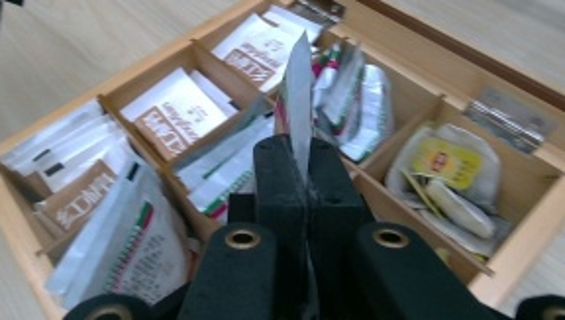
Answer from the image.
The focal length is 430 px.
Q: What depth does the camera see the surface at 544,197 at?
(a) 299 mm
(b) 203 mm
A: b
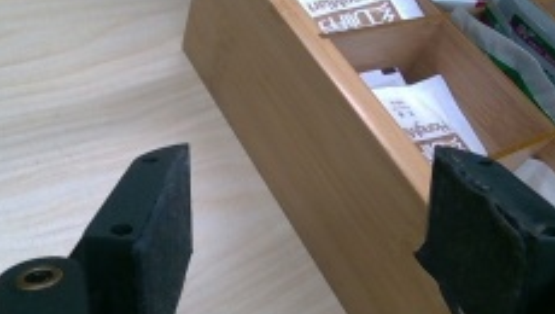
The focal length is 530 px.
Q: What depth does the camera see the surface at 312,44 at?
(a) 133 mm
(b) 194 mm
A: b
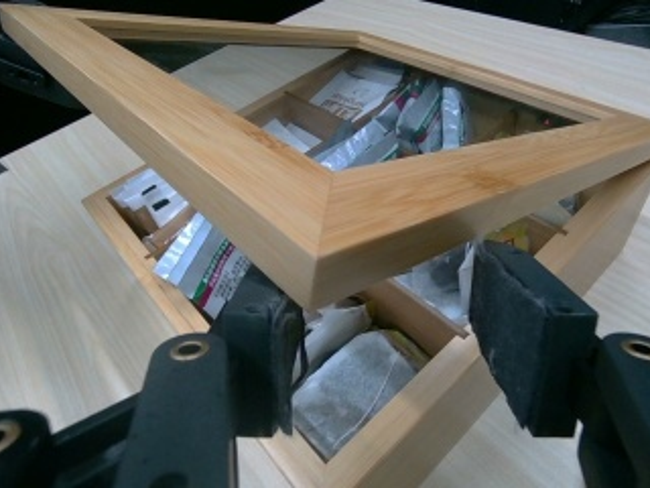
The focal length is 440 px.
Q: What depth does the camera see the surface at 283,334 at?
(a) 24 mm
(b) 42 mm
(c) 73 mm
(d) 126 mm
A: c
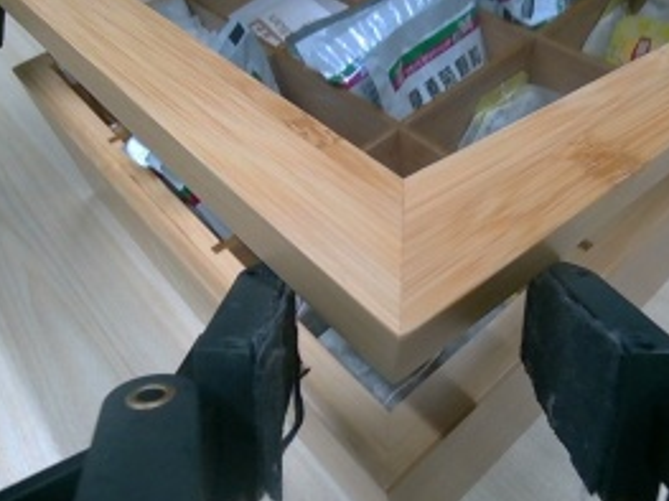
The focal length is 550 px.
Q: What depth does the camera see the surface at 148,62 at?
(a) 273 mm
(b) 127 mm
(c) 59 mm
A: b
